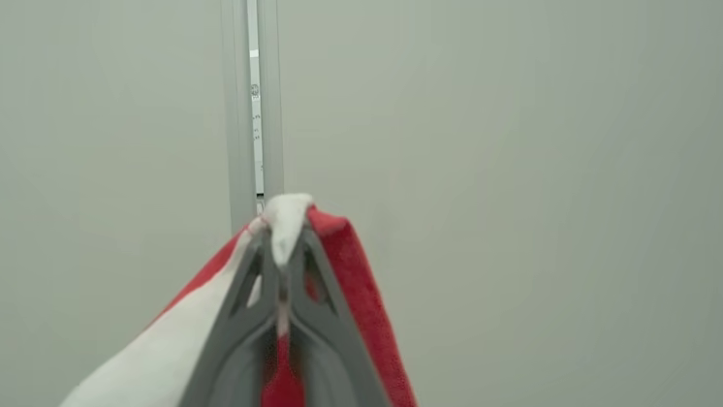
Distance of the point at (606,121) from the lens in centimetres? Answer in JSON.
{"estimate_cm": 49.5}
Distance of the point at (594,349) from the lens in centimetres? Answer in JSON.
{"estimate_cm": 50.7}
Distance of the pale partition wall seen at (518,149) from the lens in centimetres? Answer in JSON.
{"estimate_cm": 50.2}
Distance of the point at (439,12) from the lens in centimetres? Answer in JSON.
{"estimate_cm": 50.4}
